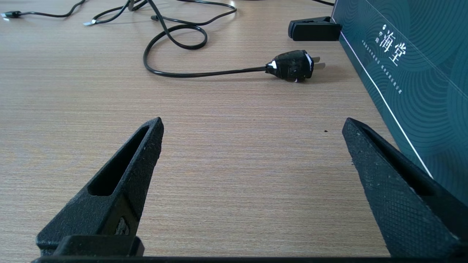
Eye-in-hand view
the black plug located at [291, 65] depth value ... 222 millimeters
the black plug located at [291, 65] width estimate ... 29 millimeters
the black plug located at [291, 65] len ... 59 millimeters
